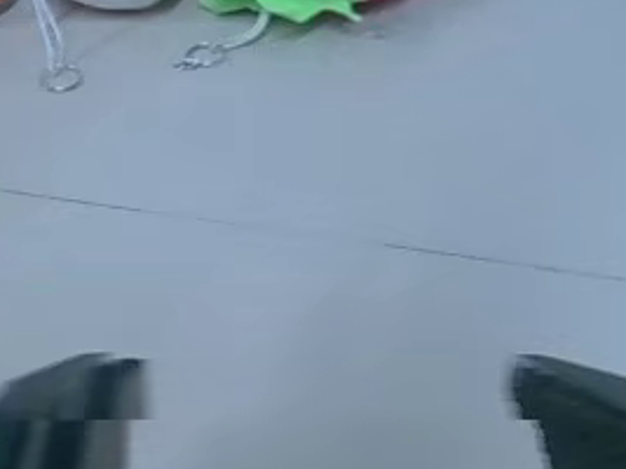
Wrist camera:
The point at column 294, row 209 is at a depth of 11 in.
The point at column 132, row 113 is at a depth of 13 in.
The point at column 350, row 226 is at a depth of 11 in.
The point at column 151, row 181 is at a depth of 12 in.
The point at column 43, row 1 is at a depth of 15 in.
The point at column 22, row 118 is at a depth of 13 in.
